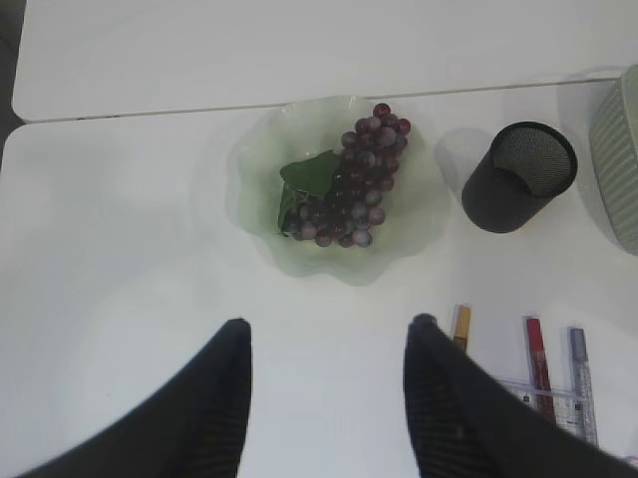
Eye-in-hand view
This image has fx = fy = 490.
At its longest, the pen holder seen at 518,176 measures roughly 12.5 cm.
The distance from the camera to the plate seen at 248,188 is 52.1 cm.
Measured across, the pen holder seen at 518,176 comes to 8.0 cm.
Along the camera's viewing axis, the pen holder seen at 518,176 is 57.2 cm out.
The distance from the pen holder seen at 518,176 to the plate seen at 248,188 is 31.1 cm.
